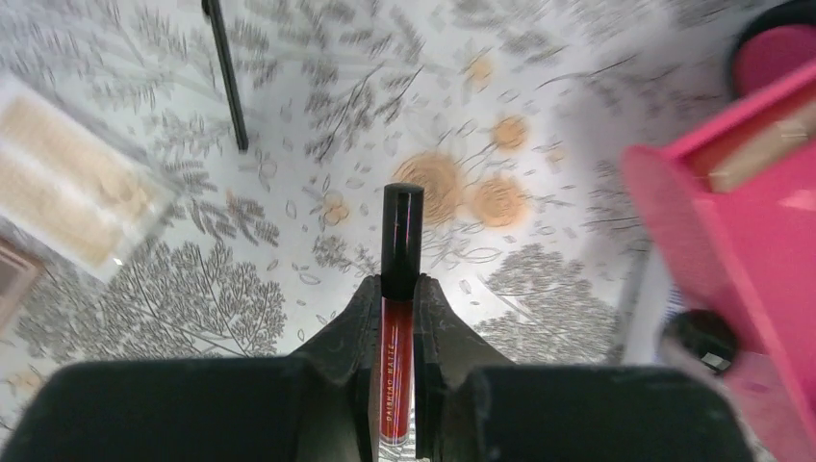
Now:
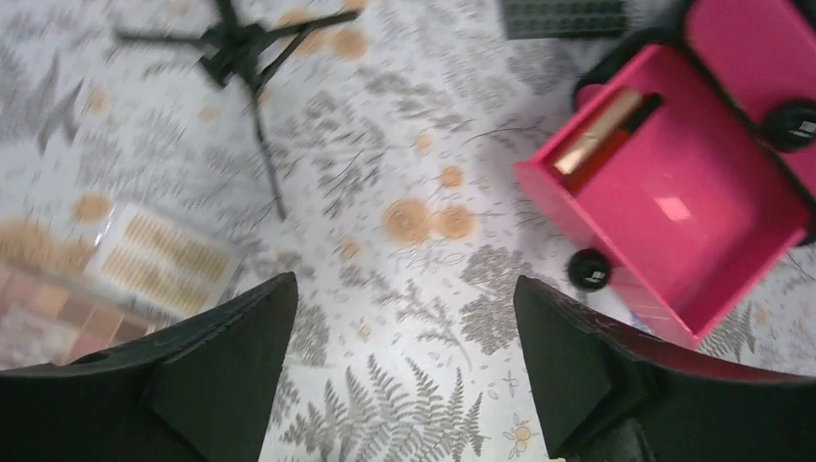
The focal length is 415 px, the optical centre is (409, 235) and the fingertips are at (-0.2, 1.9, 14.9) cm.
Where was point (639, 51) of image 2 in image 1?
out of view
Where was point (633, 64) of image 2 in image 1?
out of view
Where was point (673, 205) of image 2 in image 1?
out of view
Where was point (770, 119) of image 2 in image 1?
out of view
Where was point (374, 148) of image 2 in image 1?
[403, 64]
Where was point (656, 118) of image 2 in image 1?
out of view
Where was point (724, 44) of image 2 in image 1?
out of view
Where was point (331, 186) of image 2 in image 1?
[326, 111]
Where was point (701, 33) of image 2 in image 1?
out of view
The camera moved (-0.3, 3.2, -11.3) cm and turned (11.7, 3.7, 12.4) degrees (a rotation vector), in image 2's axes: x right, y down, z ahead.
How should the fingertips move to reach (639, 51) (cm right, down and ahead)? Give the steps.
Match in image 1: out of view, so can't triangulate
Estimated depth ≈ 29.3 cm
Right of the camera ≈ 16.4 cm
Down from the camera ≈ -13.2 cm
From the fingertips = (right, down, depth) − fingertips = (16.4, -13.2, 29.3) − (-0.2, 1.9, 14.9) = (16.6, -15.1, 14.4) cm
Between the fingers? no
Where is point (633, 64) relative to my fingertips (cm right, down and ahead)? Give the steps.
Match in image 1: out of view, so can't triangulate
Estimated depth ≈ 28.1 cm
Right of the camera ≈ 15.3 cm
Down from the camera ≈ -11.7 cm
From the fingertips = (right, down, depth) − fingertips = (15.3, -11.7, 28.1) − (-0.2, 1.9, 14.9) = (15.5, -13.6, 13.2) cm
Between the fingers? no
